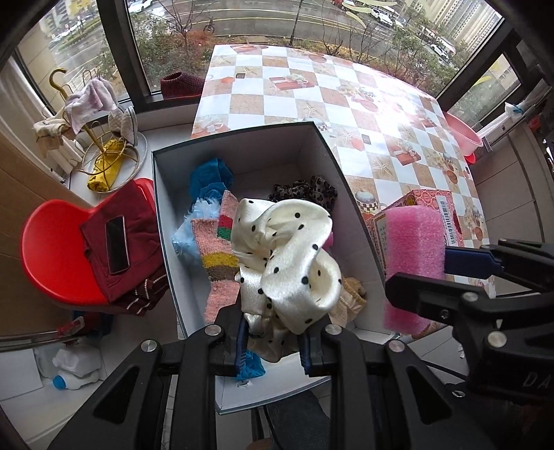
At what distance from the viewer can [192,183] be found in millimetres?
243

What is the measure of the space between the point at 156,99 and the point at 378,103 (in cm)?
96.7

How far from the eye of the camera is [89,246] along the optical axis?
44.7 centimetres

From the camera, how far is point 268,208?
0.091 meters

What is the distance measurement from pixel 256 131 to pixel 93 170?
975mm

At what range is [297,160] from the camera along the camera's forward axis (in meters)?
0.321

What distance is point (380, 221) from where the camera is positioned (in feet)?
0.785

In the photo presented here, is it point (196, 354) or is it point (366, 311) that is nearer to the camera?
point (196, 354)

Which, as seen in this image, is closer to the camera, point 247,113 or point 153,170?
point 153,170

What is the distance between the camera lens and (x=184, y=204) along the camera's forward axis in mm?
288

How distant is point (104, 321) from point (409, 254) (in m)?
0.975

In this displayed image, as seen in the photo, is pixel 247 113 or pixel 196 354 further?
pixel 247 113

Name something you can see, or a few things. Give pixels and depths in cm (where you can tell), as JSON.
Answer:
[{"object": "red chair", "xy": [58, 253]}, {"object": "open white box", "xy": [248, 144], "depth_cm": 25.3}, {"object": "phone", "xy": [117, 244], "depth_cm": 48.0}]

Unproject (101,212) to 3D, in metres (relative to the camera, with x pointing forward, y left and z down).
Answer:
(0.494, 0.516, -0.074)

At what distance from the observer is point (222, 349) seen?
72 millimetres

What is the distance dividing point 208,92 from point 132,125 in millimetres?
618

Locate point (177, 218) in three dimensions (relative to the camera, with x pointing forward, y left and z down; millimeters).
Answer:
(280, 133, -25)

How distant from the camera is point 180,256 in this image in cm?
22.9
